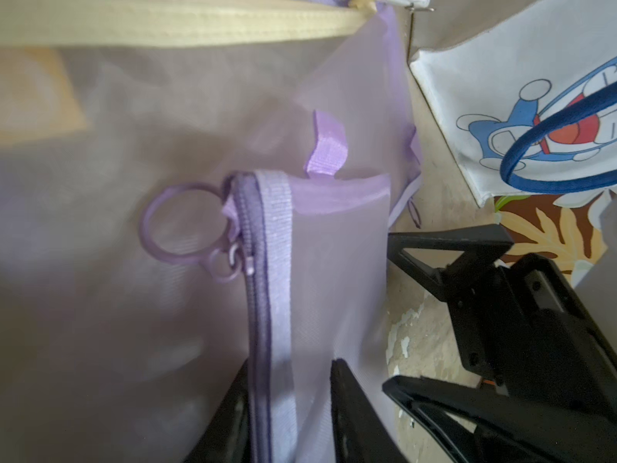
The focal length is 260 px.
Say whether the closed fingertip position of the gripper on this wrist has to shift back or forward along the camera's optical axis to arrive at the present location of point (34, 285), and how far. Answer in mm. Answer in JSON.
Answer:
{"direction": "back", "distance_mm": 41}

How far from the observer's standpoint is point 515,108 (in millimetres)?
281

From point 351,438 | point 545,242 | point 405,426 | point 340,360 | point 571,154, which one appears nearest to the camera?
point 351,438

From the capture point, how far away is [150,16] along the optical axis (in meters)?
0.063

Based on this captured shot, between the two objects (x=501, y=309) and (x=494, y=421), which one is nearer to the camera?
(x=494, y=421)

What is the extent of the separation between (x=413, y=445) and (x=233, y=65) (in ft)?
0.872

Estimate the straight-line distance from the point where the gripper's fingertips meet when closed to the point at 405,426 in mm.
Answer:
157

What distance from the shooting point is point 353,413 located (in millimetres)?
70

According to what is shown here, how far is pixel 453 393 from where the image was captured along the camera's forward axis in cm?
11.2

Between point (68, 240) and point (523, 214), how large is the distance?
31.10 inches

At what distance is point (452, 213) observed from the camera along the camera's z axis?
33.8 centimetres

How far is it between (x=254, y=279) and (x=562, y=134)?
38.7 centimetres

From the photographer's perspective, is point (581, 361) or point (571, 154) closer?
point (581, 361)

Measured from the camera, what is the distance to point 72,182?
57mm

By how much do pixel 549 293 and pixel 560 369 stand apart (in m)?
0.046

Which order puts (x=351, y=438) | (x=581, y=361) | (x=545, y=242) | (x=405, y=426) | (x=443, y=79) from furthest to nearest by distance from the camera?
(x=545, y=242) > (x=443, y=79) > (x=405, y=426) > (x=581, y=361) > (x=351, y=438)

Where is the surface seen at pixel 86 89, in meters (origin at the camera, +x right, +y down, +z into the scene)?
(-0.051, -0.031, 0.056)

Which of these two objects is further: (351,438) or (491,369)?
(491,369)

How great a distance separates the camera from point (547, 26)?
0.217m

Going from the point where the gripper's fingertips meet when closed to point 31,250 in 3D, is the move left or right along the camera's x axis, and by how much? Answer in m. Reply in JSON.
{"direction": "left", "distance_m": 0.055}

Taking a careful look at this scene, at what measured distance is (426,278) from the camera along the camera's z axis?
202 mm

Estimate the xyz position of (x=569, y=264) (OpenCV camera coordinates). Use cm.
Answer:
(54.0, 6.3, 57.1)

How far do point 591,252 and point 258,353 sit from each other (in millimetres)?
752

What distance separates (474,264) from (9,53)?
0.226 m

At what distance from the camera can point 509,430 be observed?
0.102 meters

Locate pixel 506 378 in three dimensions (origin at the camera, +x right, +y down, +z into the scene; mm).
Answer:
(112, 78, 155)

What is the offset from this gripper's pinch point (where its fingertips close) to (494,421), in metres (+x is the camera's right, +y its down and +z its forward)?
(0.077, 0.019, 0.009)
